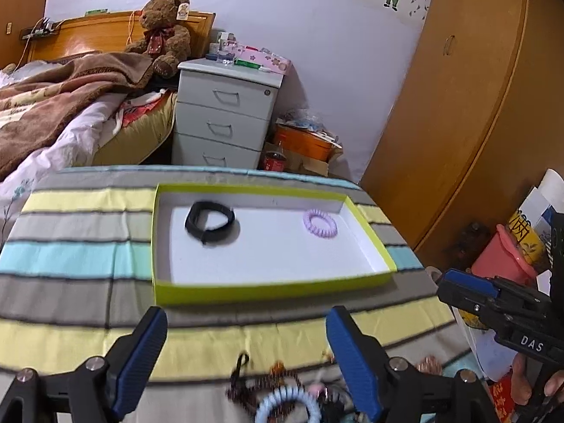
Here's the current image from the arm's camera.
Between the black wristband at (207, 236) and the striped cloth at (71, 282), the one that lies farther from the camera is the black wristband.
